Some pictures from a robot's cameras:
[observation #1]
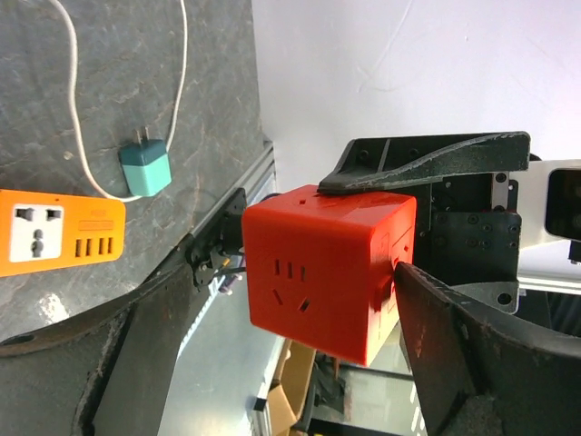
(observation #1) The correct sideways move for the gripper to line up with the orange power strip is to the left.
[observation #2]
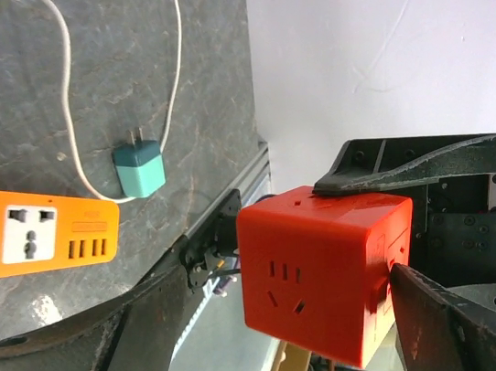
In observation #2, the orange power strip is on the left.
